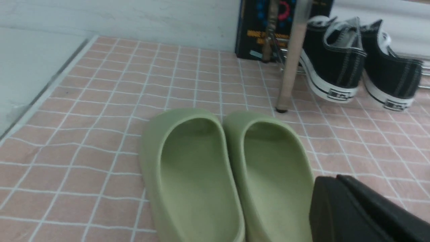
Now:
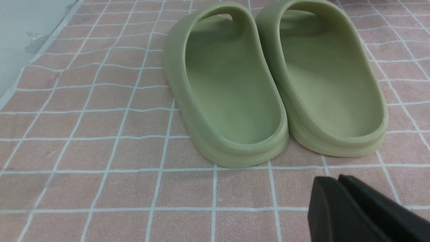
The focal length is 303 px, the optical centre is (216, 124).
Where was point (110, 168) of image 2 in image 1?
out of view
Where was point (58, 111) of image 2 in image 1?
[33, 190]
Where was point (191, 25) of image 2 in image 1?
[169, 130]
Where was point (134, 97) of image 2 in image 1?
[108, 183]
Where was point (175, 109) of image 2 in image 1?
[145, 199]
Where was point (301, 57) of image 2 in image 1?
[260, 162]
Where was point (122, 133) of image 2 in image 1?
[93, 221]
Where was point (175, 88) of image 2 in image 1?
[148, 182]
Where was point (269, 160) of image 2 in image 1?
out of view
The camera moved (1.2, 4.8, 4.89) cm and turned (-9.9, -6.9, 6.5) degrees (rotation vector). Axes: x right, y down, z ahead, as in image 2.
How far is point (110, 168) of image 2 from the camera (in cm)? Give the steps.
In image 1: out of view, so can't triangulate
Estimated depth ≈ 27.3 cm
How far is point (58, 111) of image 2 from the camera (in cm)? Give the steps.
In image 1: (33, 190)
Lens distortion: small
Corrected for the turn = (33, 190) rotated by (9.9, 6.9, -6.5) degrees = (88, 151)
Disparity in y = 151 − 111 = 40 px
Pixels from centre = 151 − 124 = 27 px
Depth = (focal length × move down − pixels from centre × move ahead) / disparity = (303 × 4.8 − 27 × 4.89) / 40 = (1454.4 − 132.03) / 40 = 1322.37 / 40 = 33.1 cm
